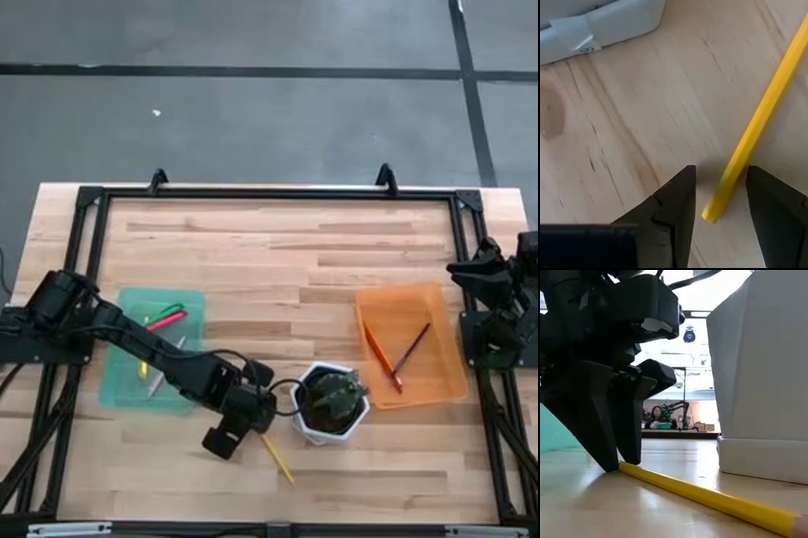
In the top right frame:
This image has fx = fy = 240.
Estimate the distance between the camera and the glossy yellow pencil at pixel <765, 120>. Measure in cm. 10.4
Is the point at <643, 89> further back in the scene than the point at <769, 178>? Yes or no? yes
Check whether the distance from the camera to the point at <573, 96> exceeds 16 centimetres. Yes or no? no
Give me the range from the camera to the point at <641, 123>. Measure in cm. 11.6
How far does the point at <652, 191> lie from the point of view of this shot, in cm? 11.5
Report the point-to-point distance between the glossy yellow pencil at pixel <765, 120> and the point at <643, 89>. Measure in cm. 5.9
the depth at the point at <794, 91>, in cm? 10.5
